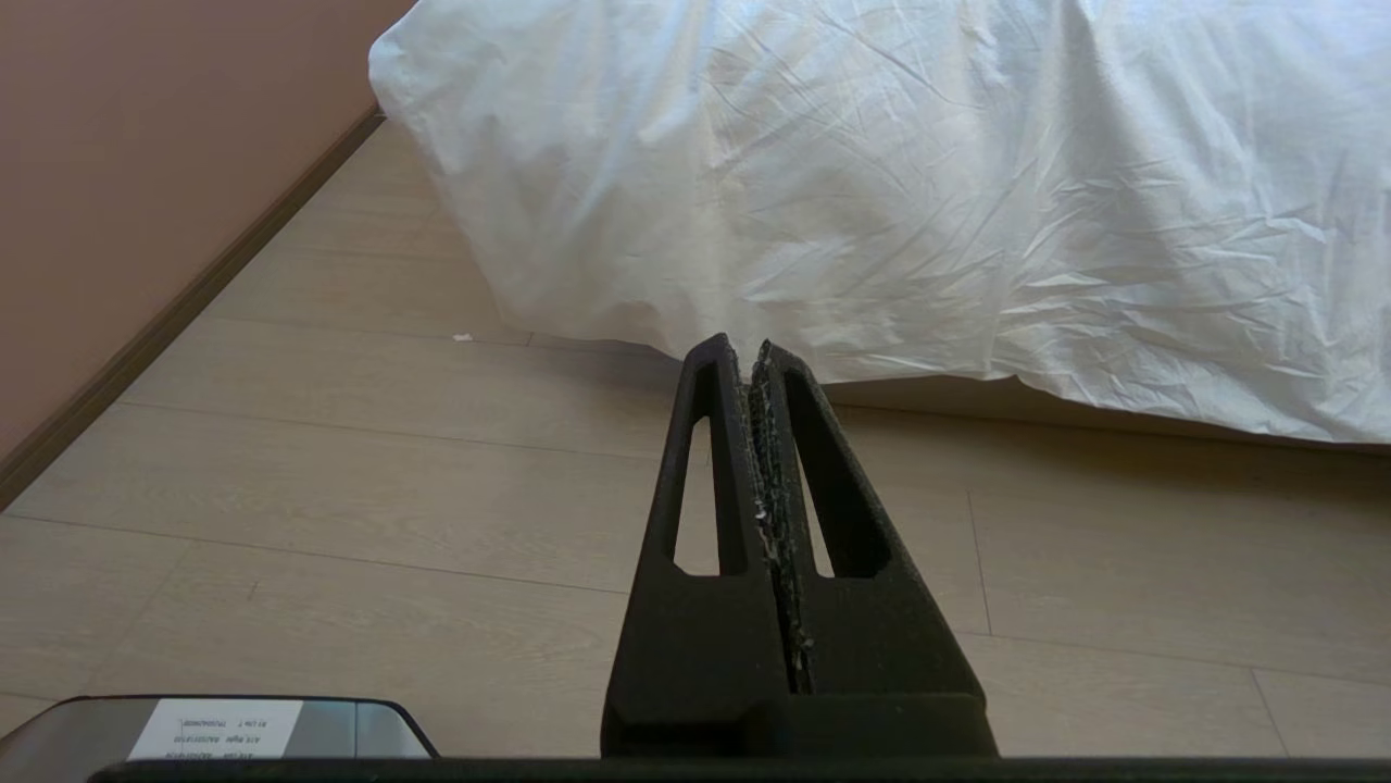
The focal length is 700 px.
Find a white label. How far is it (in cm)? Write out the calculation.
Position in the image: (196, 726)
Edge pixels: (143, 729), (292, 729)
Apparent span = 292 - 143 = 149 px
True span: about 9.8 cm
Depth = focal length * true span / apparent span = 700 * 9.8 / 149 = 46.0 cm
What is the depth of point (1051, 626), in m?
0.78
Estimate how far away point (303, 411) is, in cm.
100.3
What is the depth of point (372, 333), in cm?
111.9
